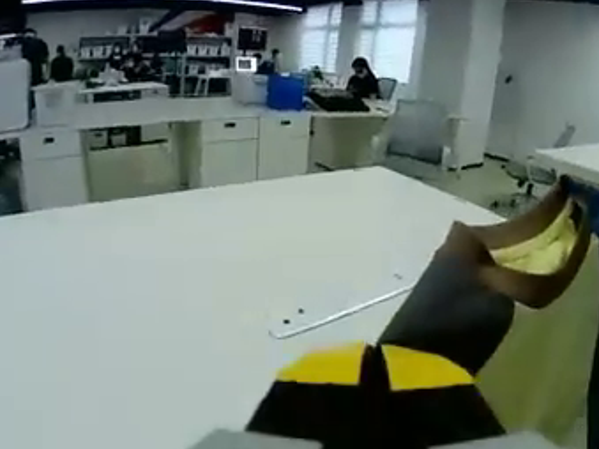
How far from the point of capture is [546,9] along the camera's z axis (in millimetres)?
3507

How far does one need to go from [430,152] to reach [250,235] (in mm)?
2450

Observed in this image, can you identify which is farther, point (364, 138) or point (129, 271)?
point (364, 138)

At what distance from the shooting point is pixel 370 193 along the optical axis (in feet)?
3.367

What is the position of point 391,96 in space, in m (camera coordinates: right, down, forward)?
(1.080, -1.544, 4.206)

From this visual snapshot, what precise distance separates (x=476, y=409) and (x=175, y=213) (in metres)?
0.838

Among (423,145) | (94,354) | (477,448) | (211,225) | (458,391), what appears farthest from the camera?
(423,145)

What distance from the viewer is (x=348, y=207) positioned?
923mm

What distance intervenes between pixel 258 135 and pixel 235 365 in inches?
83.13

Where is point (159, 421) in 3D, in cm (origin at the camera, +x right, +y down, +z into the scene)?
(-16.3, 21.7, 35.2)

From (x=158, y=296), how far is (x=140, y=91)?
178.86 inches

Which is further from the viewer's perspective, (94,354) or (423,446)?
(94,354)

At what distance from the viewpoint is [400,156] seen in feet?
9.716

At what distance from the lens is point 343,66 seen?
18.452 feet

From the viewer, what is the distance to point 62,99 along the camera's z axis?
1737 millimetres

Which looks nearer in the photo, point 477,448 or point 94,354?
point 477,448

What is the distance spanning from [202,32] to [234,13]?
65.2 cm

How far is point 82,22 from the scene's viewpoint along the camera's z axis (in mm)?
4857

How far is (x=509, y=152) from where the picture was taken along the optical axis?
4.411 m

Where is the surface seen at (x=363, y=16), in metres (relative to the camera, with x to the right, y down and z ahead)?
(0.926, -3.354, 5.313)

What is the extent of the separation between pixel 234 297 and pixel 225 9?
21.092 ft

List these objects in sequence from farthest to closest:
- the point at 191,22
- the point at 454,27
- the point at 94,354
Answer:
the point at 191,22, the point at 454,27, the point at 94,354

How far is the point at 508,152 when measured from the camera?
14.528ft
